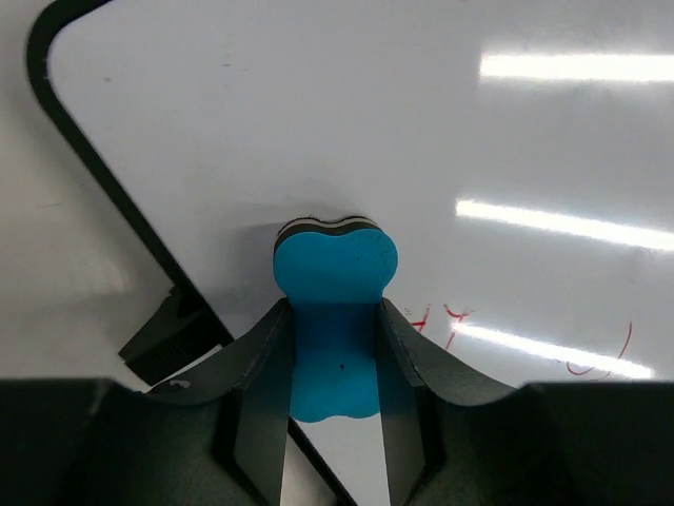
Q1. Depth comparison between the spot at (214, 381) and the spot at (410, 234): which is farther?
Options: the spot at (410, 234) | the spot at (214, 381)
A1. the spot at (410, 234)

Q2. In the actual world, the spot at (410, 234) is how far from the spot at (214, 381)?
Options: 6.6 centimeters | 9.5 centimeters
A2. 9.5 centimeters

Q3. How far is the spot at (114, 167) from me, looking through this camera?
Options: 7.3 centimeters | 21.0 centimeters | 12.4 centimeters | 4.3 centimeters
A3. 12.4 centimeters

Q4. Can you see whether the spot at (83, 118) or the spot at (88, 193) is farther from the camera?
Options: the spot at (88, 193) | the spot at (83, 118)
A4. the spot at (88, 193)

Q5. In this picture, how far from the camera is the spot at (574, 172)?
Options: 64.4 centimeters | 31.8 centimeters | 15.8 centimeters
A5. 15.8 centimeters

